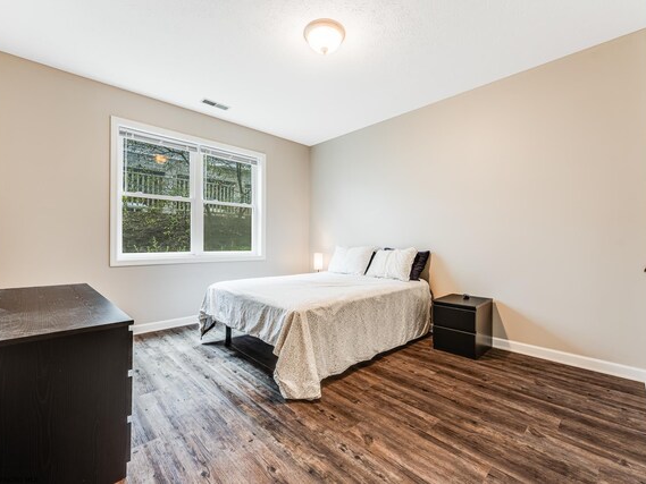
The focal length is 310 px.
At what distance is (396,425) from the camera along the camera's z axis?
1.82 m

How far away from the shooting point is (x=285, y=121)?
4197 millimetres

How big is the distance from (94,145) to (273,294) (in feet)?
8.04

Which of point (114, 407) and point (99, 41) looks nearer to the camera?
point (114, 407)

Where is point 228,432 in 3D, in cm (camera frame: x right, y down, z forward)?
(-53, 108, 177)

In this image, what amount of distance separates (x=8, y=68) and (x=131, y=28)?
1368 mm

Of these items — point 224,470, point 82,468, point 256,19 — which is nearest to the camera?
point 82,468

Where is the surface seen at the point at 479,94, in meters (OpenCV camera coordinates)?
(1.63, -1.53, 3.19)

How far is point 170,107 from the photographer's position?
12.2 ft

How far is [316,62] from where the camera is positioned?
9.16 ft

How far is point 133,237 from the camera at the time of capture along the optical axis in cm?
356

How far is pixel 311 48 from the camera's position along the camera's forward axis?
252 cm

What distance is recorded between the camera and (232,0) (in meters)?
2.09

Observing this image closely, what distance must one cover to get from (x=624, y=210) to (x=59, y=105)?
5048mm

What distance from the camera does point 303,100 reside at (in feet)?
11.6

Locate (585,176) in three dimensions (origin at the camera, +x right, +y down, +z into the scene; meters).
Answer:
(2.20, -0.55, 2.56)

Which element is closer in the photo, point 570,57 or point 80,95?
point 570,57

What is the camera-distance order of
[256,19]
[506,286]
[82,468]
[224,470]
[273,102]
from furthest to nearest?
[273,102]
[506,286]
[256,19]
[224,470]
[82,468]

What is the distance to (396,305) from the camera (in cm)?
306

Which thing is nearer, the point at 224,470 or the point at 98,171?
the point at 224,470

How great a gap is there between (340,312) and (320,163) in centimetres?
319

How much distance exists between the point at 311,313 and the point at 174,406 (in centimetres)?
107

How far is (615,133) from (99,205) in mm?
4739
